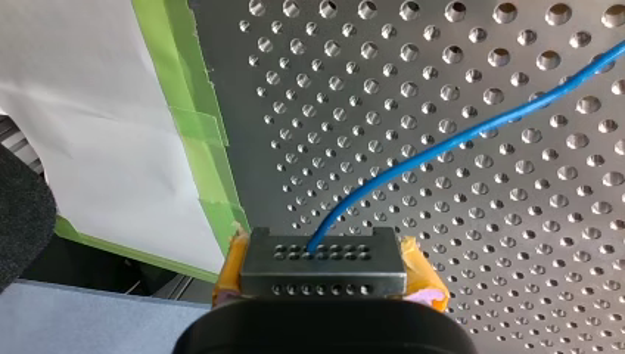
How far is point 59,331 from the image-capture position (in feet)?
1.852

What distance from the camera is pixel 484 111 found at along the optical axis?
0.221 m

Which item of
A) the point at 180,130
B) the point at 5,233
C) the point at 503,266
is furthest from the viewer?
the point at 5,233

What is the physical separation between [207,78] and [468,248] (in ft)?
0.658

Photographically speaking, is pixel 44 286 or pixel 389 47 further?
pixel 44 286

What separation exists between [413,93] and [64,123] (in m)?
0.336

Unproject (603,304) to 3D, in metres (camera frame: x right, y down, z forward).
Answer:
(0.182, 0.073, 0.281)

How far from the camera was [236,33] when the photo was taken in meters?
0.248

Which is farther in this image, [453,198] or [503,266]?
[503,266]

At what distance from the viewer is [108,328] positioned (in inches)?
21.15

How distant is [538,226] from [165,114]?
257 mm

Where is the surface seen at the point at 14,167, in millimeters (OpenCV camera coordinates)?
(-342, -25, 507)

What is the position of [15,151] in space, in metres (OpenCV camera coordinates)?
(-0.348, -0.045, 0.518)

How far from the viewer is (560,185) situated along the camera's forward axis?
232 mm

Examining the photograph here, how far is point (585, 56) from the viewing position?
0.186 m

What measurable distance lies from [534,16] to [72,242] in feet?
2.707

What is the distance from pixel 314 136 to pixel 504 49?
121 mm

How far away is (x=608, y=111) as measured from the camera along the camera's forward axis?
197 mm

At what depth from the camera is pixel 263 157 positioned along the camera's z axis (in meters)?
0.310

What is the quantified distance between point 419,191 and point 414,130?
0.150 feet

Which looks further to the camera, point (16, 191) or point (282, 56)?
point (16, 191)

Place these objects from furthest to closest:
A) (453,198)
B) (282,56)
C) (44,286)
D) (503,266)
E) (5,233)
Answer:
(44,286) > (5,233) > (503,266) > (453,198) > (282,56)

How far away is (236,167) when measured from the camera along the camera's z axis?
0.331 metres
